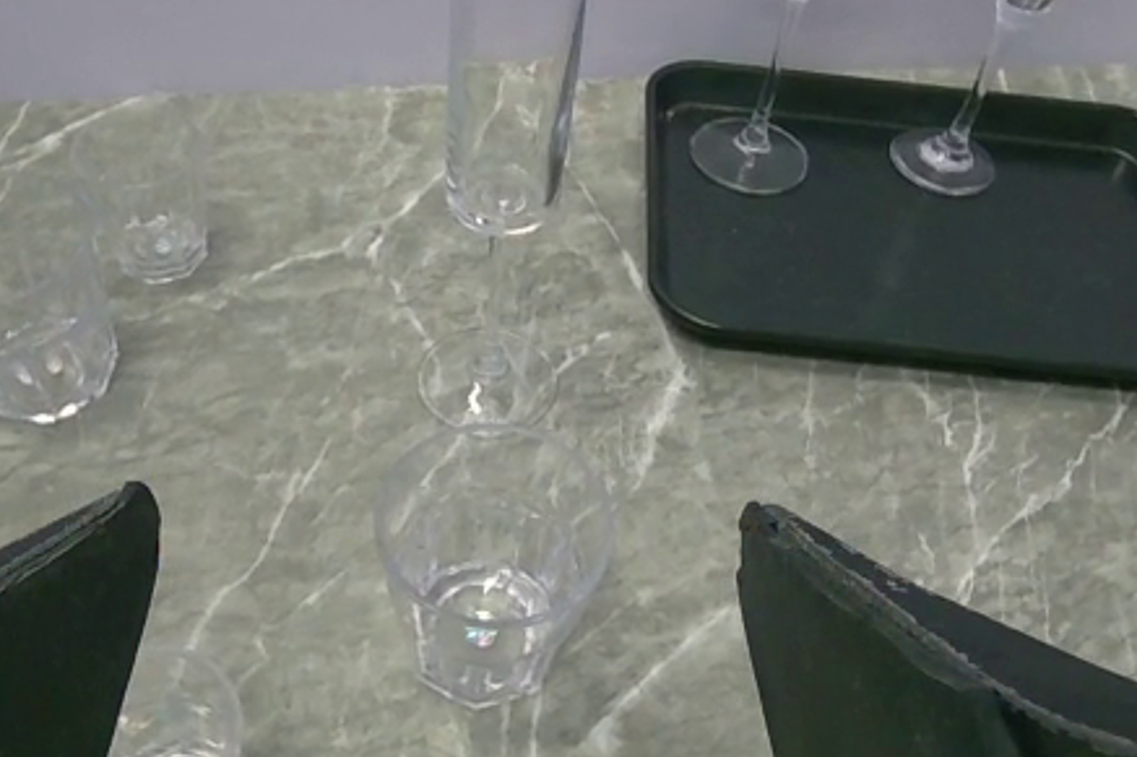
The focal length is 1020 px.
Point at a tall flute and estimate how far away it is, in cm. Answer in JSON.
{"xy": [508, 105], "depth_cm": 36.9}
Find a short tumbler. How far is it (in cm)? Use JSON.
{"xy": [490, 565], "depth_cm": 44.4}
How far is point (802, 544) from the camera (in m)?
0.122
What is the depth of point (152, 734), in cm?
39.0
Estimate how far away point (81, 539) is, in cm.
12.4
